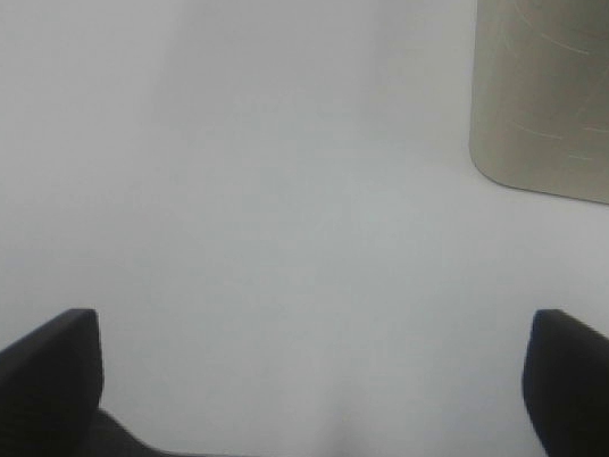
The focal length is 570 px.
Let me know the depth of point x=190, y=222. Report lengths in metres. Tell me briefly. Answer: The camera sees point x=190, y=222 at a depth of 0.39 m.
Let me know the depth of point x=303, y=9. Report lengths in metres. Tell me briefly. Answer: The camera sees point x=303, y=9 at a depth of 0.50 m.
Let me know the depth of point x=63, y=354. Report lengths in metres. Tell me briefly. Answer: The camera sees point x=63, y=354 at a depth of 0.10 m.
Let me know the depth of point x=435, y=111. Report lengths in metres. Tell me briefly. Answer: The camera sees point x=435, y=111 at a depth of 0.44 m.
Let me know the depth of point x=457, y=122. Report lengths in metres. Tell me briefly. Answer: The camera sees point x=457, y=122 at a depth of 0.44 m.
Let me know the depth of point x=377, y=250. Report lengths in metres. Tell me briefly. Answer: The camera sees point x=377, y=250 at a depth of 0.38 m.
